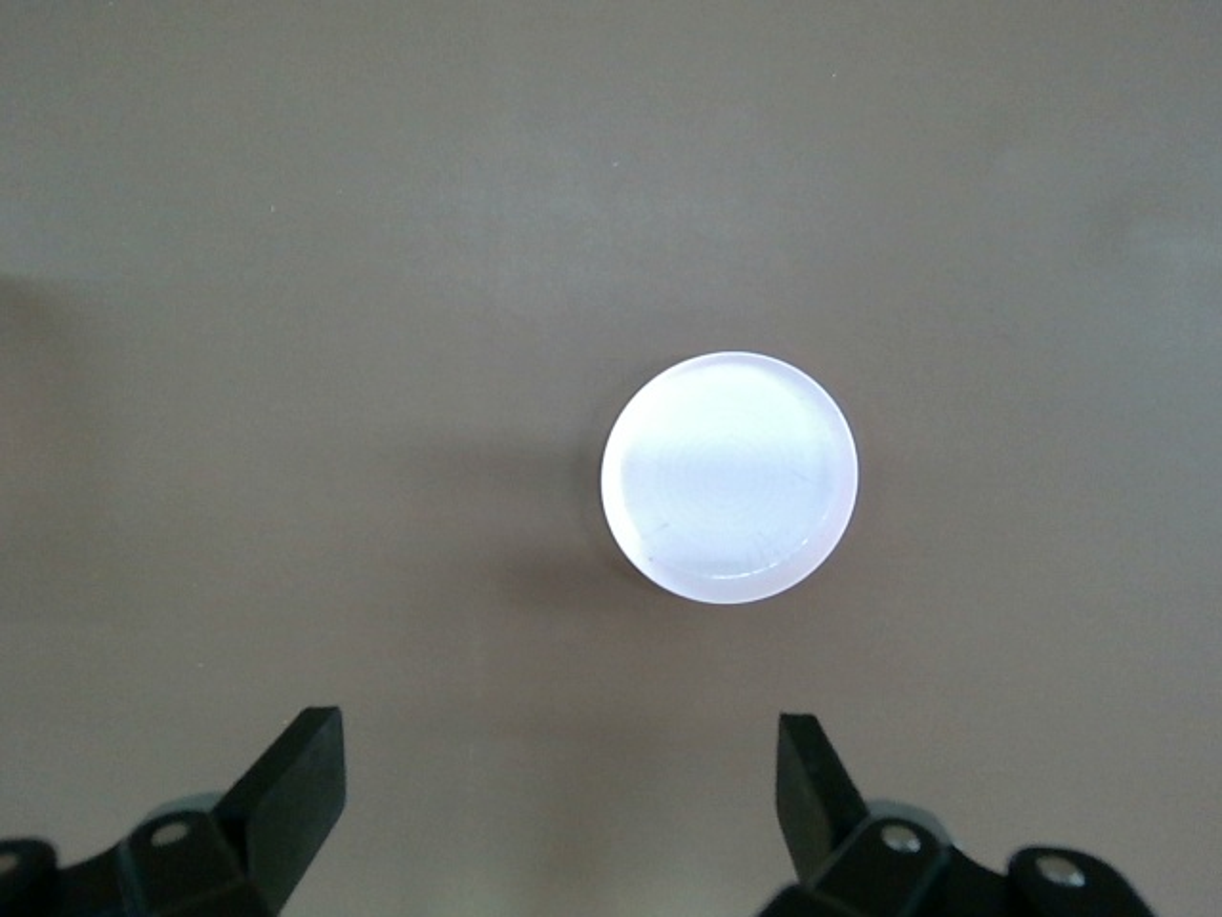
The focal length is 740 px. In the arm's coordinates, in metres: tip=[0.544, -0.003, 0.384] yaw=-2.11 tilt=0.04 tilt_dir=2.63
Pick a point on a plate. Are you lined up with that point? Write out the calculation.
Plate: at (732, 453)
Spot straight below the gripper: (595, 463)
Error right in the picture ≈ 0.099 m
Error up in the picture ≈ 0.007 m
Picture right, in the arm's axes = (cos(yaw), sin(yaw)) = (cos(-2.11), sin(-2.11)) = (-0.513, -0.858)
Picture up, in the arm's axes = (-sin(yaw), cos(yaw)) = (0.858, -0.513)
Move = error right × picture right + error up × picture up = 0.099 × (-0.513, -0.858) + 0.007 × (0.858, -0.513) = (-0.045, -0.089) m
Target = tip + move = (0.544, -0.003) + (-0.045, -0.089) = (0.499, -0.092) m
Distance to move = √((-0.045)² + (-0.089)²) = 0.100 m
Lined up (within 0.02 m)? 0.100 ≥ 0.02, so no
